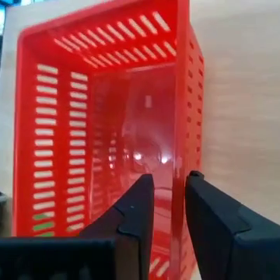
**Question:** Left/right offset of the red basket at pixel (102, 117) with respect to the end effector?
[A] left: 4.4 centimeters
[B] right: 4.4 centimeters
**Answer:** [A] left: 4.4 centimeters

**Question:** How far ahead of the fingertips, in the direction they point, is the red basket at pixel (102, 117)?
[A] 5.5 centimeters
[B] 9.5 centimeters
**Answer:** [B] 9.5 centimeters

